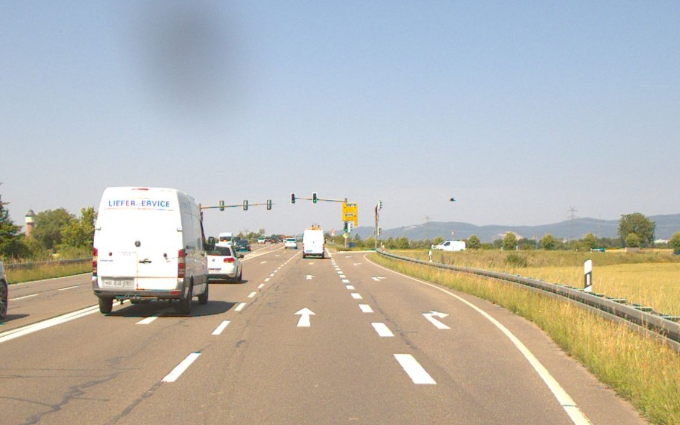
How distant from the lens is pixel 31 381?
10815 mm

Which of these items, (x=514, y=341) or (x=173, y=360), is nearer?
(x=173, y=360)

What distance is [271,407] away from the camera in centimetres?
916

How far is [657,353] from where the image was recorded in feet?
35.6

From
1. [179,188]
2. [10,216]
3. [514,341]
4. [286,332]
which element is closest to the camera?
[514,341]

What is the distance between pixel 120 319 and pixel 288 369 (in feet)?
28.0

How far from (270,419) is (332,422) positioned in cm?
54

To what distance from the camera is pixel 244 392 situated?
33.2 ft

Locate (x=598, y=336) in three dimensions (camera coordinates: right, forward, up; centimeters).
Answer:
(356, 1328, -162)

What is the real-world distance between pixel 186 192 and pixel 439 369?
432 inches

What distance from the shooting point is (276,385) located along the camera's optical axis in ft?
35.0

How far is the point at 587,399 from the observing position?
9.83 meters

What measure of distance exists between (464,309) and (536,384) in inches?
501

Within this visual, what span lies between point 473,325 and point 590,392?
8.71 metres

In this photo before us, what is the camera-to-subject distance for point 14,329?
55.7 feet

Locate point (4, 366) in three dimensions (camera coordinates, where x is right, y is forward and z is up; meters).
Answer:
(-4.17, 12.18, -1.82)

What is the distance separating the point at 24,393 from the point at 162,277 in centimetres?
994

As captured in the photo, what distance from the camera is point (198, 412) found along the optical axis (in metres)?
8.97

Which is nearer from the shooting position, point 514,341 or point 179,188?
point 514,341

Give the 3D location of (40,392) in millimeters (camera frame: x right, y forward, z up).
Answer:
(-3095, 10102, -1769)

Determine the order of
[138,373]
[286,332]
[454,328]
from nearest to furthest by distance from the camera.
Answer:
[138,373], [286,332], [454,328]

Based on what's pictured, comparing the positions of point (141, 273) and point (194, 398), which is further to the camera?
point (141, 273)

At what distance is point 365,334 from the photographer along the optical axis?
55.4 ft
